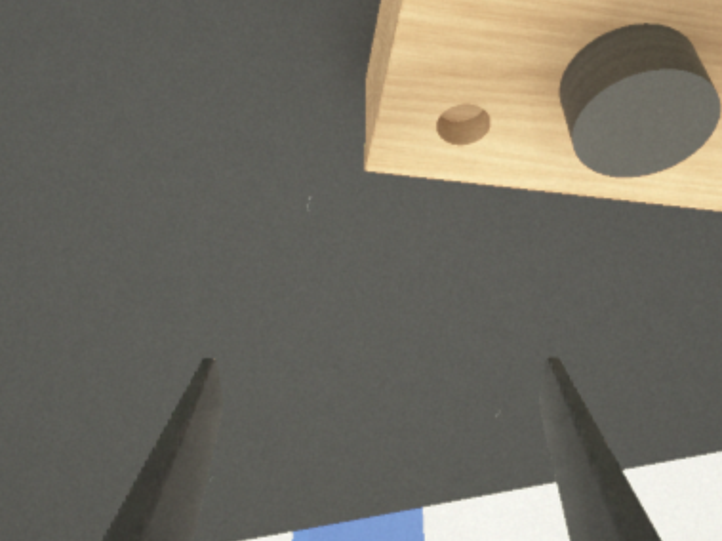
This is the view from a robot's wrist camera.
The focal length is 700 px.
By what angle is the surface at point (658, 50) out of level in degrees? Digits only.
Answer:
90
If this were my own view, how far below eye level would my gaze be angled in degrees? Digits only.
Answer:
37
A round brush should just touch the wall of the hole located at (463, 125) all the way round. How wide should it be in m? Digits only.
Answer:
0.016
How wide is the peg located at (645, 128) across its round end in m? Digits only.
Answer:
0.036
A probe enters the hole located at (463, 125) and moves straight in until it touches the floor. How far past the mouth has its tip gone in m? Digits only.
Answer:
0.011
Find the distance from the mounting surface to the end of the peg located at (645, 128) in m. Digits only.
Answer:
0.019
